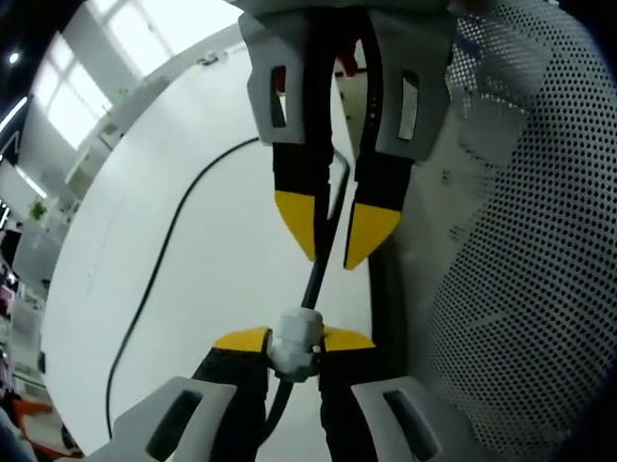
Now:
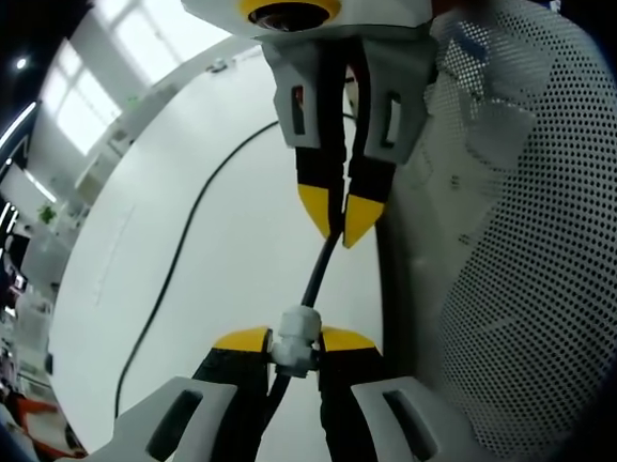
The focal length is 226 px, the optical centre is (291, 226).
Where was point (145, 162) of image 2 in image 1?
[134, 155]
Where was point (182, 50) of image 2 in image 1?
[173, 43]
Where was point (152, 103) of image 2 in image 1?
[142, 96]
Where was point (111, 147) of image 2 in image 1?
[102, 140]
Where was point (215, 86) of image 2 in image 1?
[206, 78]
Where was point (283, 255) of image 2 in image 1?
[270, 249]
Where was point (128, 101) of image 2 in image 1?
[119, 94]
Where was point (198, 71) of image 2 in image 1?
[189, 63]
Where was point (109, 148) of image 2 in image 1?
[99, 141]
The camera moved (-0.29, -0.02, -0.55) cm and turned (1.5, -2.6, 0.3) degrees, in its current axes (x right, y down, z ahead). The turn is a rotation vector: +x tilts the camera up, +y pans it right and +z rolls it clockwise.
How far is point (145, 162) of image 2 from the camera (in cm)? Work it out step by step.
Same point in image 1: (134, 155)
Lens distortion: too large to triangulate
Depth by eye ≈ 66.6 cm
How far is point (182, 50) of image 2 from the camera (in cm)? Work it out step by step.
Same point in image 1: (173, 43)
Lens distortion: too large to triangulate
Depth by eye ≈ 161.6 cm
